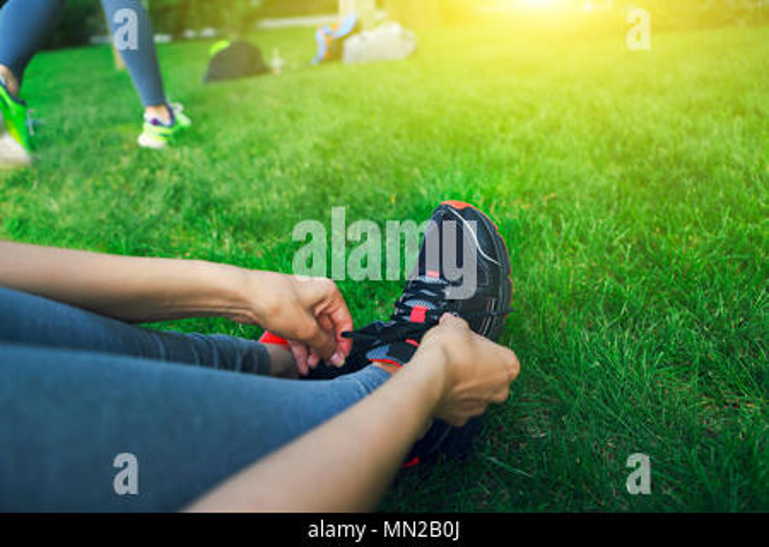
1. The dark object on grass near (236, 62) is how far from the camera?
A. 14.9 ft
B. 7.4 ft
A. 14.9 ft
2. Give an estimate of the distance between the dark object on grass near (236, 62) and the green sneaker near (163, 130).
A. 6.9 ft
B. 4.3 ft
A. 6.9 ft
